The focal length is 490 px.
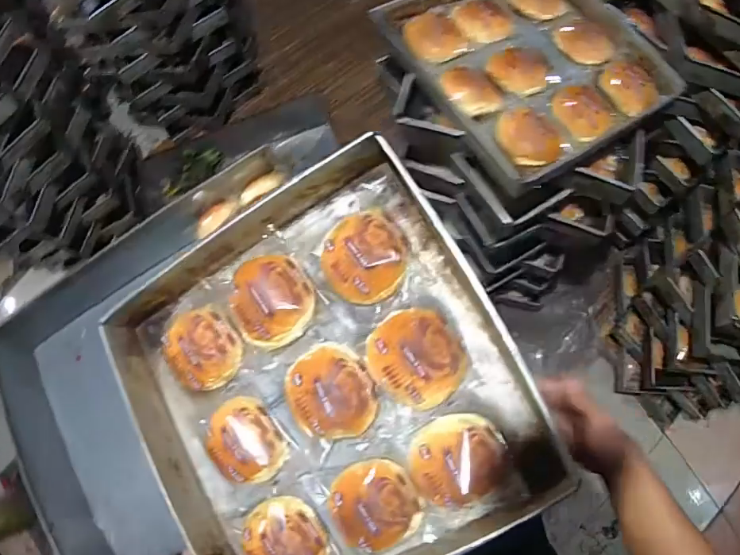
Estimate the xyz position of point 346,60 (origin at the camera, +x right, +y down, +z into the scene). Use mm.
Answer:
(-84, -887, 1858)

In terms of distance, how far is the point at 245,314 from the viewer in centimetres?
52.7

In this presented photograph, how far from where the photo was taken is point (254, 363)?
21.63 inches

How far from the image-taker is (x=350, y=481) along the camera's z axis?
18.32 inches

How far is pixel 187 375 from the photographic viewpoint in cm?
54.1

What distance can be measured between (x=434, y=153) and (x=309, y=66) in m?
1.168

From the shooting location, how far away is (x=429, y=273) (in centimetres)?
52.2

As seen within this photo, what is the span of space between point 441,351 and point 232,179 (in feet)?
1.675

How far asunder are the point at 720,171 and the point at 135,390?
1292mm

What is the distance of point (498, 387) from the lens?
0.488 meters

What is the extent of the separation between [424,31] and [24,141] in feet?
3.132

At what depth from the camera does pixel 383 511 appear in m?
0.449

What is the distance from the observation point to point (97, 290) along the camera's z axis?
0.827m

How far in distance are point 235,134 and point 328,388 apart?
1.428 meters

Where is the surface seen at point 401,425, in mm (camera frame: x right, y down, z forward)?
(35, 157, 502)

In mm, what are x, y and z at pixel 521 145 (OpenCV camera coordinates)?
(226, -194, 681)

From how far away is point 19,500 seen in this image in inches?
42.73
